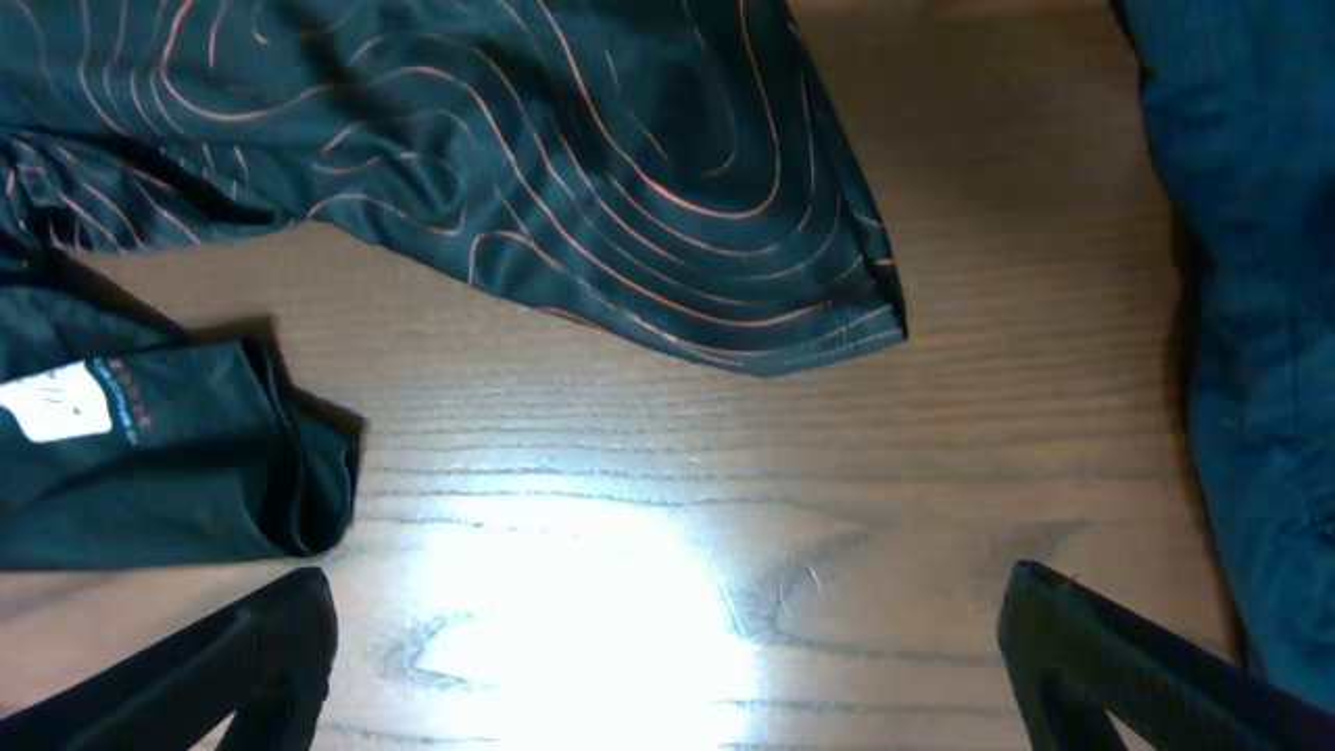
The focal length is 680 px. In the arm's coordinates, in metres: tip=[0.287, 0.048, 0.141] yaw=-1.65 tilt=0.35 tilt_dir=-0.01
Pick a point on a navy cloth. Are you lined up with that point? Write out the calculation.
Navy cloth: at (1252, 313)
Spot straight below the gripper: (674, 436)
Offset right in the image ≈ 0.177 m
Offset up in the image ≈ 0.045 m
Image right, in the arm's axes = (cos(yaw), sin(yaw)) = (cos(-1.65), sin(-1.65)) = (-0.079, -0.997)
Image up, in the arm's axes = (-sin(yaw), cos(yaw)) = (0.997, -0.079)
Move = offset right × image right + offset up × image up = 0.177 × (-0.079, -0.997) + 0.045 × (0.997, -0.079) = (0.031, -0.180) m
New position = tip + move = (0.287, 0.048) + (0.031, -0.180) = (0.318, -0.132) m
Distance to move = √(0.031² + (-0.180)²) = 0.183 m
Lined up (within 0.02 m)? 0.183 ≥ 0.02, so no
